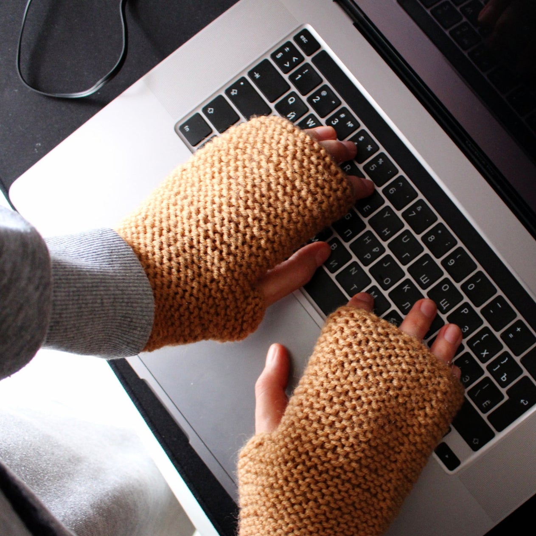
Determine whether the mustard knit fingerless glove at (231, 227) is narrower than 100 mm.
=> yes
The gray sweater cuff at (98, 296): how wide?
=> 69 mm
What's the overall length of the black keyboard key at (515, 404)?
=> 35 mm
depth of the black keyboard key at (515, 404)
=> 420 mm
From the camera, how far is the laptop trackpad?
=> 446 mm
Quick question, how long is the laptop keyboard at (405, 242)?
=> 270 mm
